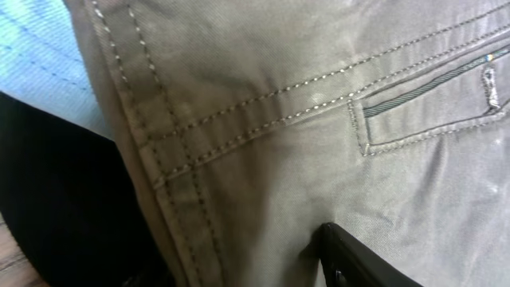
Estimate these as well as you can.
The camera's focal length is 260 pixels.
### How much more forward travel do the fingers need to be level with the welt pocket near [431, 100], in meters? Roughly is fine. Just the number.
0.02

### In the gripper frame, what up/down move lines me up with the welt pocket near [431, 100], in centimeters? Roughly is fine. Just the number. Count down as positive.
-5

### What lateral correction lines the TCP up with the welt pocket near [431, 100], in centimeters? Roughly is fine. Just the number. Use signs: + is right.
7

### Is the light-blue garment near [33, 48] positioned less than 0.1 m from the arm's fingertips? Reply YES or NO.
YES.

